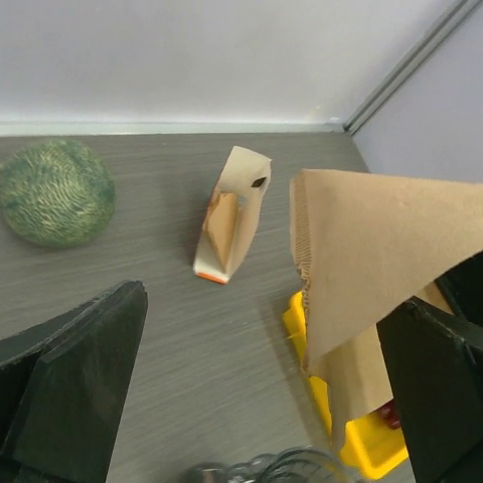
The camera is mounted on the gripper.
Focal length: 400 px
Q: what sideways move puts the gripper in line with the paper at x=230, y=223?
A) 0.048 meters to the left
B) 0.048 meters to the right
A: A)
Q: Along the approach axis, how far is the green textured ball ahead of the jaws?
A) 0.412 meters
B) 0.218 meters
A: B)
Q: Does the TCP fall short of the paper at x=230, y=223 after 0.14 meters along its heading?
A) No
B) Yes
A: B)
Q: Need the left-right offset of the green textured ball wrt the fingertips.
A) 0.208 meters to the right
B) 0.208 meters to the left
A: B)
